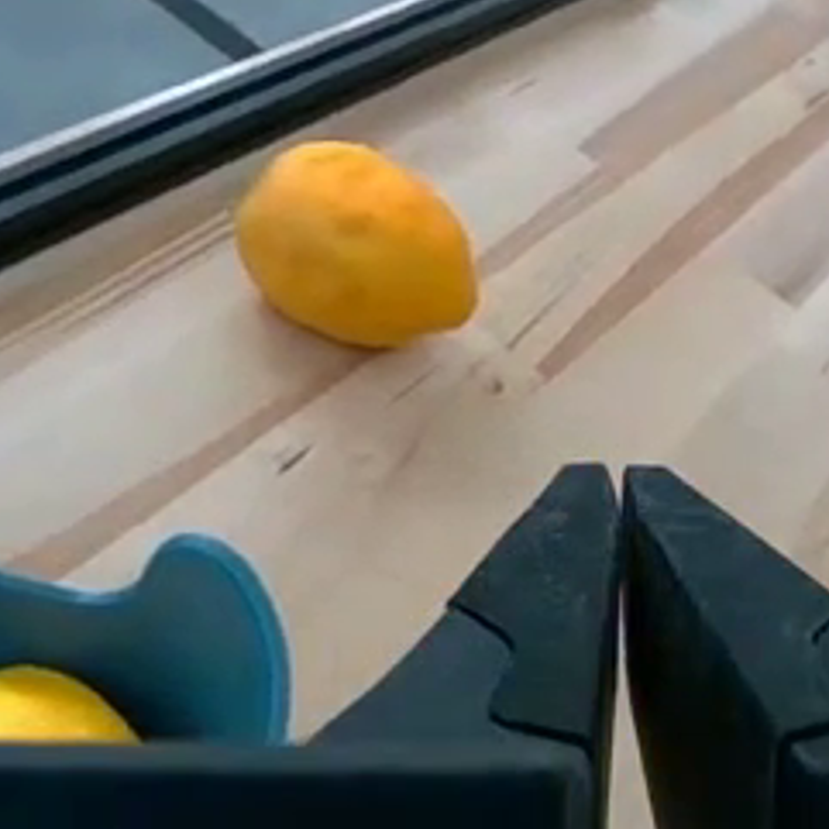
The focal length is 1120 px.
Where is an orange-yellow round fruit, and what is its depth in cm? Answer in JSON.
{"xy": [352, 239], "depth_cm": 32.4}
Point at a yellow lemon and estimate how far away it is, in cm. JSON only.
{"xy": [22, 703], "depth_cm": 20.7}
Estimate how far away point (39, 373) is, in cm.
31.5
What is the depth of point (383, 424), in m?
0.34
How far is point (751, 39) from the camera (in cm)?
58.3
